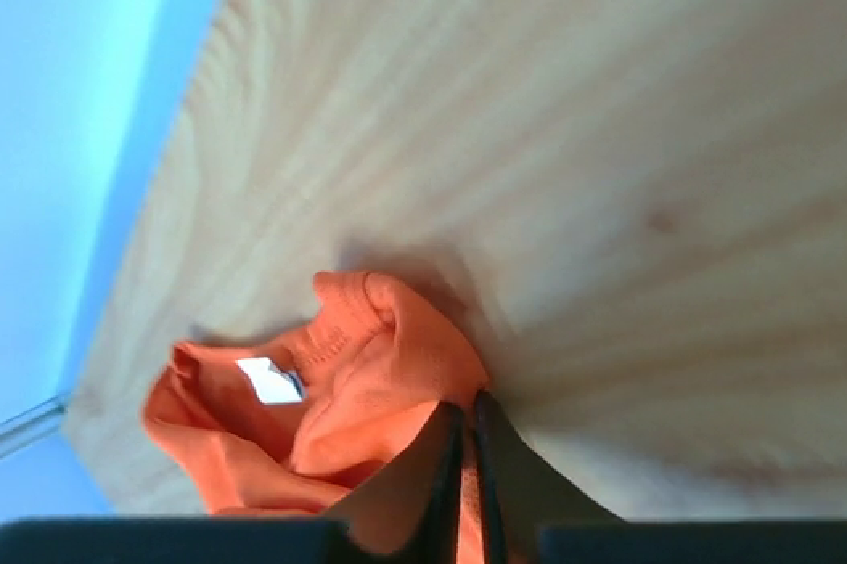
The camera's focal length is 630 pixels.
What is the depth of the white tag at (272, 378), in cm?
20.2
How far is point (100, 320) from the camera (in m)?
0.357
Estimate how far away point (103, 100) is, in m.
0.213
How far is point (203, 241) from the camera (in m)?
0.216
